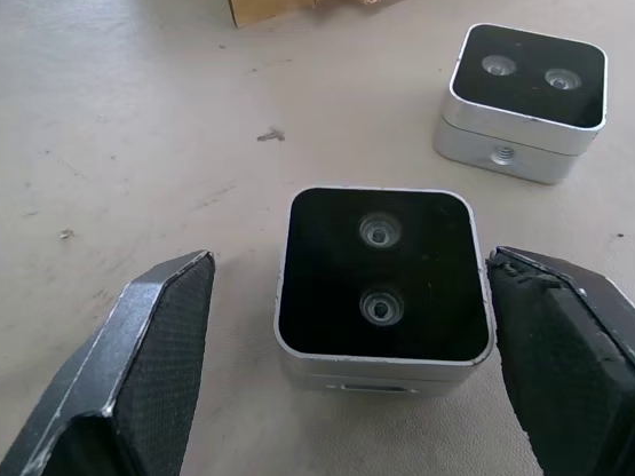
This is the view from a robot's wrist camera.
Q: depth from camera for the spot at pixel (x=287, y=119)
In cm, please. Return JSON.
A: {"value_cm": 14.8}
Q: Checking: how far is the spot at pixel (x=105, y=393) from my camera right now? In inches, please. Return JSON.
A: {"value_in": 2.3}
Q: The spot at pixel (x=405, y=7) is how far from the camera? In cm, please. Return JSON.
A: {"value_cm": 18.5}
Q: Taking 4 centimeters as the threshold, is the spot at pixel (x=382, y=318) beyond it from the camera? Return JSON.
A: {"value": true}
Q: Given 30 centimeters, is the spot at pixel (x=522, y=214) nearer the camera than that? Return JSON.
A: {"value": true}
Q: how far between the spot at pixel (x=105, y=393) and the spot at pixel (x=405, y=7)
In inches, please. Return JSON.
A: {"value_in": 7.2}
